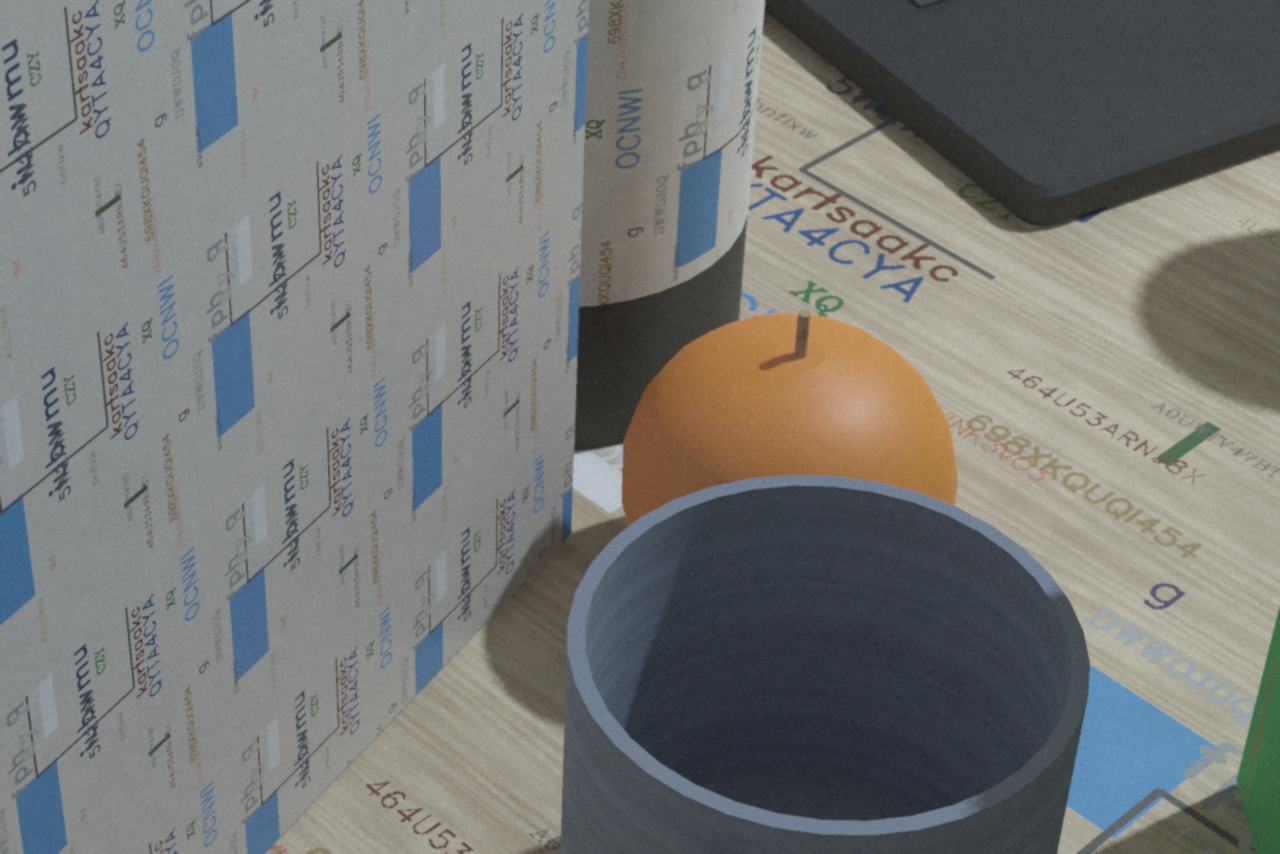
how much further is the spot at pixel (722, 410) than the spot at pixel (47, 155) from the cam
Report lengths in cm. Just the number.
=> 15.3
Estimate the distance between the camera and the spot at pixel (1057, 112). Report lengths in cm. Just the number.
=> 71.8
Give me the depth of the spot at pixel (407, 15). Report lengths in cm. Just the number.
=> 46.0
Any idea how far the spot at pixel (722, 410) is from the spot at pixel (879, 124), in cm? Just the number.
=> 21.1
For the spot at pixel (879, 124) and the spot at pixel (757, 754), how much farther from the camera is the first, in cm? Just the number.
=> 19.6
Please report the distance between the lens and the spot at pixel (258, 278). Report lengths in cm. Just the number.
=> 44.8
